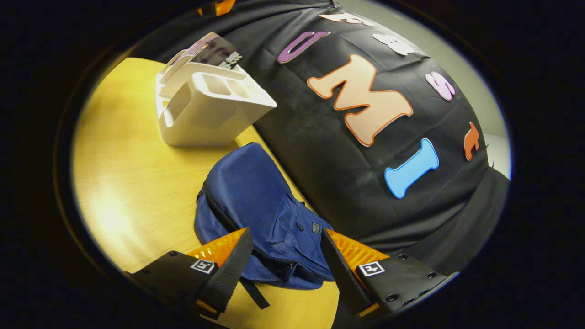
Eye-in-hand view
the point at 357,220 distance to camera: 550 mm
viewer distance to the point at 334,199: 565 mm
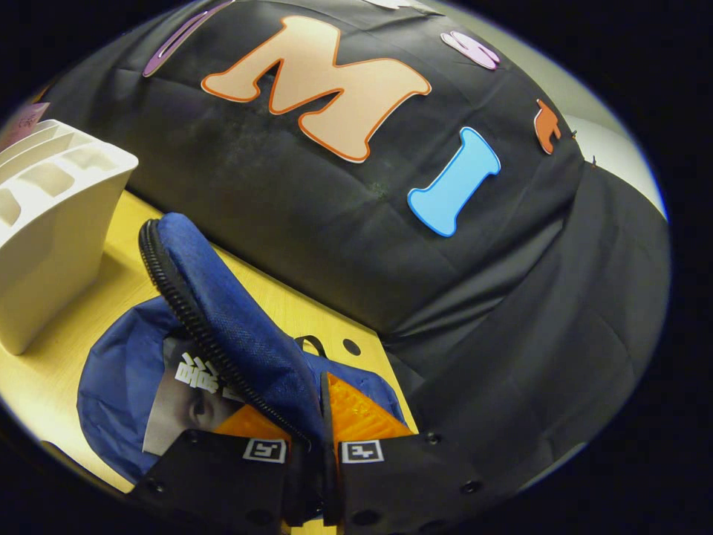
the point at 457,310 distance to camera: 689 mm
viewer distance to the point at 278,194: 414 mm
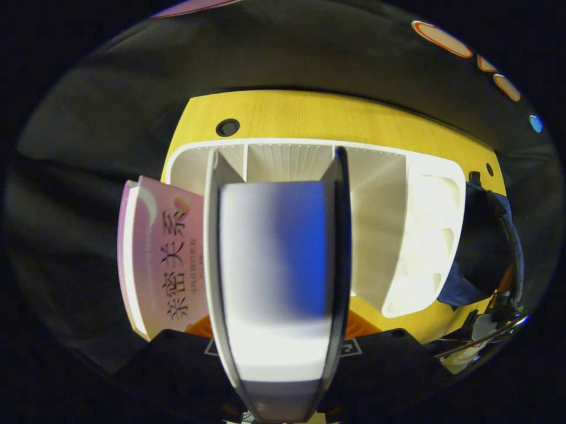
the point at 174,228 distance to camera: 142 mm
viewer distance to the point at 430,285: 182 mm
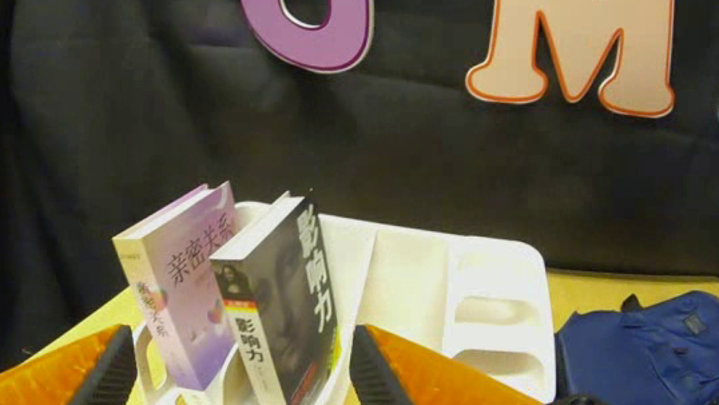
the point at 547,155 distance to camera: 598 mm
viewer distance to the point at 16,297: 594 mm
